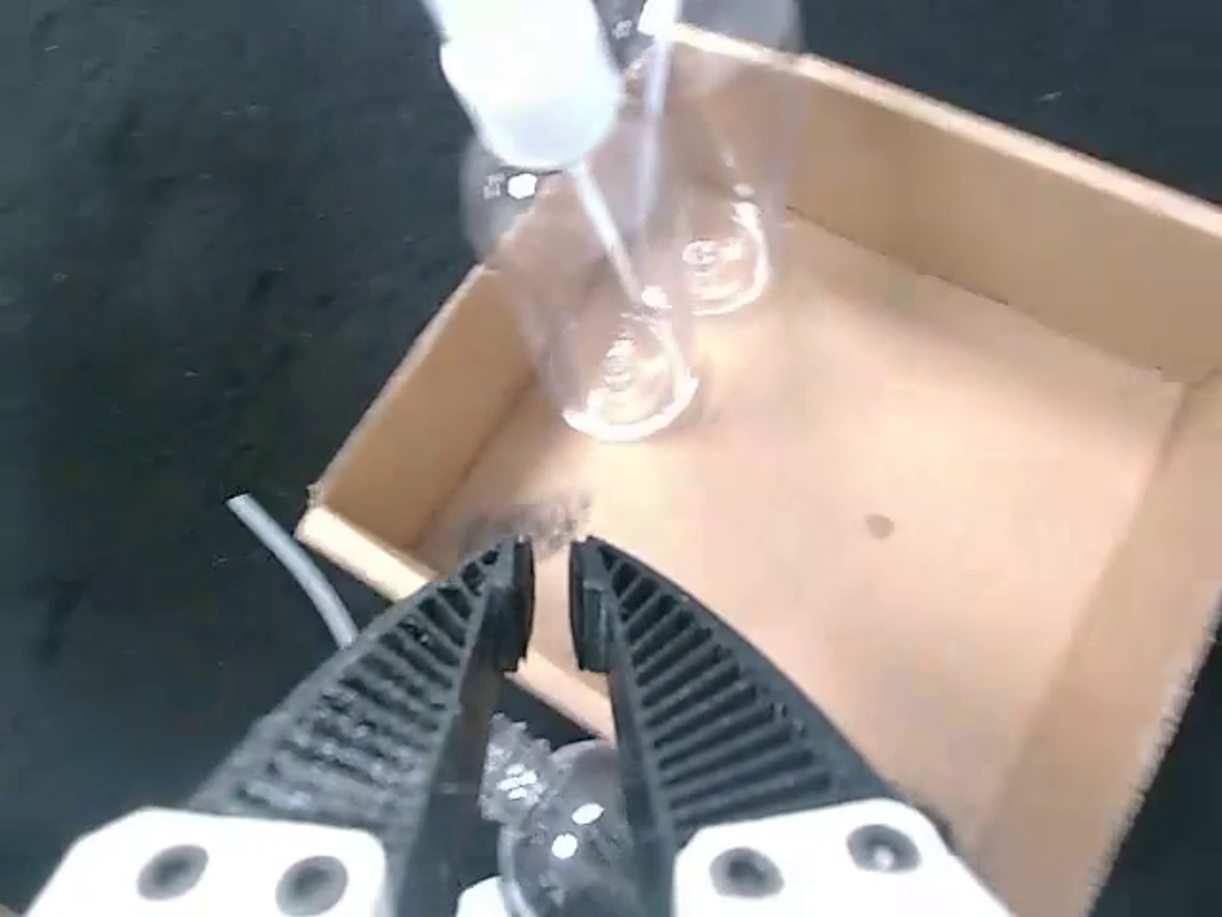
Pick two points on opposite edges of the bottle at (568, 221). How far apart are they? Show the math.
True span ≈ 3.9 cm
Endpoints: (482, 257), (676, 176)
Apparent span = √((676 − 482)² + (257 − 176)²) = 210 px
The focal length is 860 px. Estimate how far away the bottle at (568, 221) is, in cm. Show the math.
Depth = focal length × true span ÷ apparent span = 860 × 3.9 ÷ 210 = 16.0 cm
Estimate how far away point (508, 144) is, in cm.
14.0
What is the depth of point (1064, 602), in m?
0.20
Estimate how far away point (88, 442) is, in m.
0.25
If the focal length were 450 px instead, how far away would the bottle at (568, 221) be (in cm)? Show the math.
Depth = focal length × true span ÷ apparent span = 450 × 3.9 ÷ 210 = 8.4 cm
